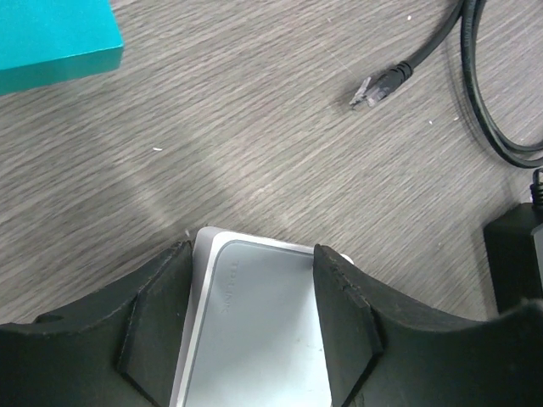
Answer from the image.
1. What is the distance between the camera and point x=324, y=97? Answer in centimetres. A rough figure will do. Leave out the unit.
18
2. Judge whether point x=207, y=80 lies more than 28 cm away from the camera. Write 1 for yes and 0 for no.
0
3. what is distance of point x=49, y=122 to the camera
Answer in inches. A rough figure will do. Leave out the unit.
5
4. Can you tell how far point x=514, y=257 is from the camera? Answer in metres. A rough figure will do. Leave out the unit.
0.22
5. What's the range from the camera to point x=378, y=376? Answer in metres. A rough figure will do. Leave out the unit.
0.07
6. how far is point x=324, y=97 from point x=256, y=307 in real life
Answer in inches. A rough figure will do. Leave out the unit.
4
